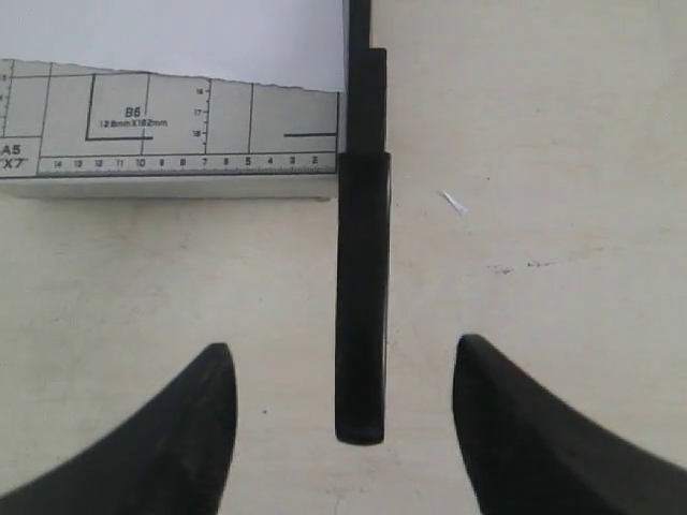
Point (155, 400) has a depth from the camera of 9.1 cm.
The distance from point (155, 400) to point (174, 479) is 1.5 cm.
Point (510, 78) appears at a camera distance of 27.2 cm.
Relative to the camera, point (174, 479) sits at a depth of 8.0 cm.
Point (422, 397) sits 24.8 cm from the camera.
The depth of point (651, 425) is 23.3 cm.
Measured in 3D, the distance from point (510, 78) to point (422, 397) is 16.5 cm.
